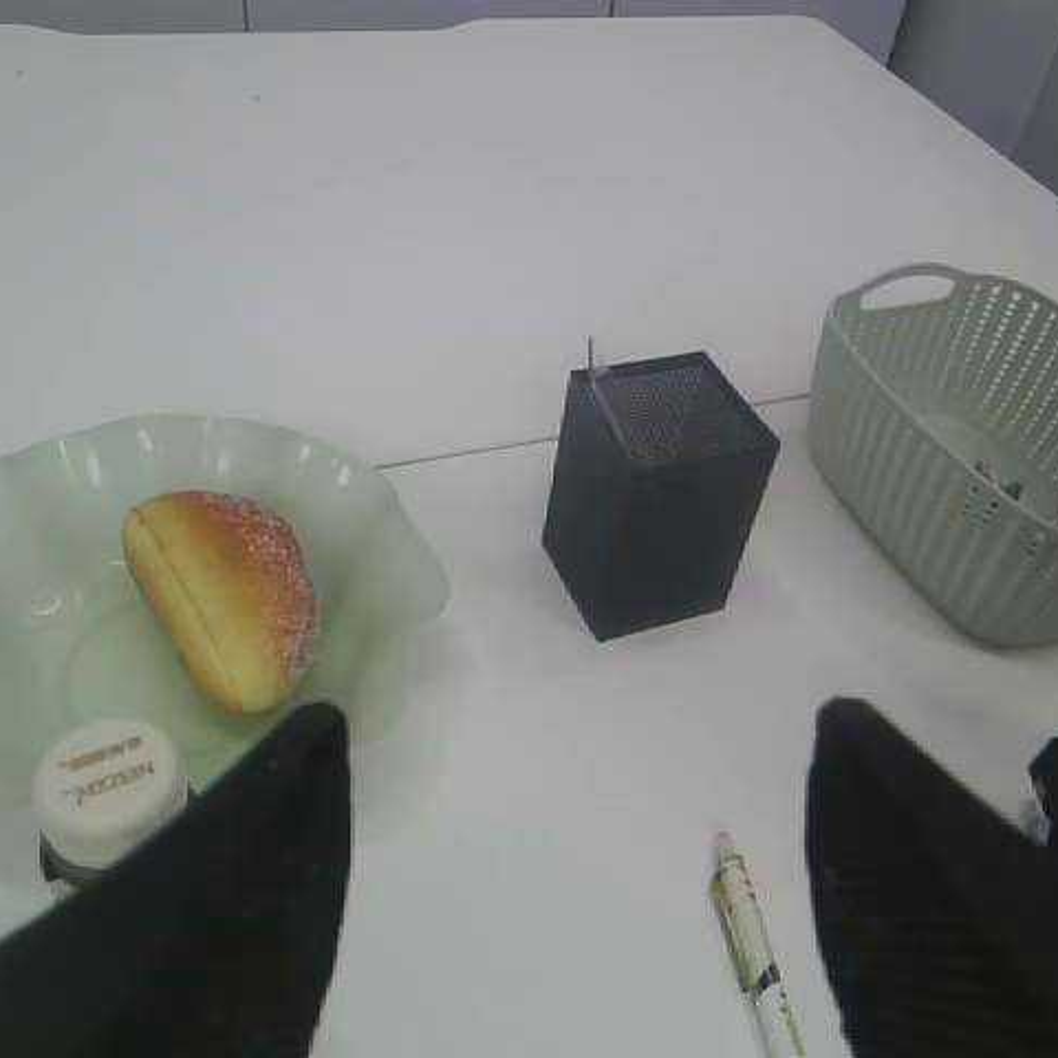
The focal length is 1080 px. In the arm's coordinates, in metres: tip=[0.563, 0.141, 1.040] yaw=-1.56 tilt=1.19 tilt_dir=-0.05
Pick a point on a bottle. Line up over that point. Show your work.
Bottle: pixel (111, 783)
Spot straight below the gripper: below the image
Offset right in the image ≈ -0.087 m
Offset up in the image ≈ 0.070 m
Image right, in the arm's axes = (cos(yaw), sin(yaw)) = (cos(-1.56), sin(-1.56)) = (0.011, -1.000)
Image up, in the arm's axes = (-sin(yaw), cos(yaw)) = (1.000, 0.011)
Move = offset right × image right + offset up × image up = -0.087 × (0.011, -1.000) + 0.070 × (1.000, 0.011) = (0.069, 0.088) m
Target = tip + move = (0.563, 0.141) + (0.069, 0.088) = (0.632, 0.229) m
Distance to move = √(0.069² + 0.088²) = 0.112 m
Lined up already (within 0.02 m)? 0.112 ≥ 0.02, so no
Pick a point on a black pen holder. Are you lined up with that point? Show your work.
Black pen holder: pixel (664, 457)
Spot straight below the gripper: below the image
Offset right in the image ≈ 0.067 m
Offset up in the image ≈ 0.270 m
Image right, in the arm's axes = (cos(yaw), sin(yaw)) = (cos(-1.56), sin(-1.56)) = (0.011, -1.000)
Image up, in the arm's axes = (-sin(yaw), cos(yaw)) = (1.000, 0.011)
Move = offset right × image right + offset up × image up = 0.067 × (0.011, -1.000) + 0.270 × (1.000, 0.011) = (0.271, -0.064) m
Target = tip + move = (0.563, 0.141) + (0.271, -0.064) = (0.834, 0.077) m
Distance to move = √(0.271² + (-0.064)²) = 0.278 m
Lined up (within 0.02 m)? 0.278 ≥ 0.02, so no
